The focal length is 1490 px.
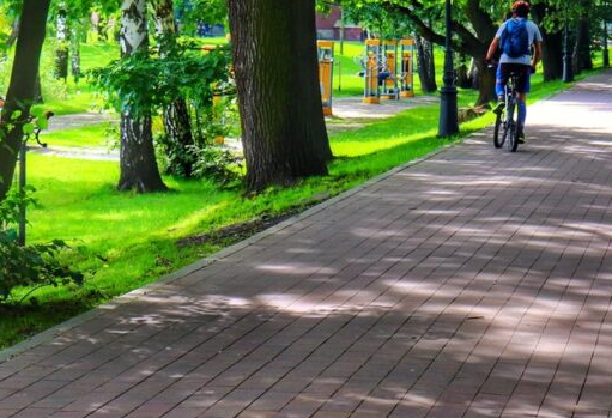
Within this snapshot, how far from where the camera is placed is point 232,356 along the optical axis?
7990 mm

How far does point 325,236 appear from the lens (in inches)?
489

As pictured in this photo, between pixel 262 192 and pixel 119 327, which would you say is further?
pixel 262 192

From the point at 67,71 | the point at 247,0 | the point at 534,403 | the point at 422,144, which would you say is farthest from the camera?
the point at 67,71

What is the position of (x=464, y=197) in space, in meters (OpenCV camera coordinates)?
(1.61, -0.12, 15.12)

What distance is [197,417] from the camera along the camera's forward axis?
6745 millimetres

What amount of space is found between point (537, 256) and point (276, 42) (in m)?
6.21

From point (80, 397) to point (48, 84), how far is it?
40654 mm

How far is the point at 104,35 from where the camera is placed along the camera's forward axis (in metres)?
32.0

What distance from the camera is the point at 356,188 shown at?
1606 centimetres

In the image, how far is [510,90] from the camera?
1996 cm

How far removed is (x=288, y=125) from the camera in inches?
673

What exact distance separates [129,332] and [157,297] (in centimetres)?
111

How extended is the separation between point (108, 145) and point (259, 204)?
1328 centimetres

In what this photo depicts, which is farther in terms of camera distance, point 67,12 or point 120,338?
point 67,12

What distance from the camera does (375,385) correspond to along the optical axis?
24.0ft

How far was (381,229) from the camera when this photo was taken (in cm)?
1279

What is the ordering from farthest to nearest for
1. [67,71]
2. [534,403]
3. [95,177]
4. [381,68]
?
[67,71]
[381,68]
[95,177]
[534,403]

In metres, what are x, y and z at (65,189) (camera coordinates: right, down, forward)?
(-4.04, -0.33, 25.47)

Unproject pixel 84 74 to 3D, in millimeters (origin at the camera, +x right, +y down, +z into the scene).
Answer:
(-3045, -1852, 20772)

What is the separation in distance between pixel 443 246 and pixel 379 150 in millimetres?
12067

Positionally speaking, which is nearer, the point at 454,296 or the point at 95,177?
the point at 454,296

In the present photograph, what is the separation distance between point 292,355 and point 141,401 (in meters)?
1.16
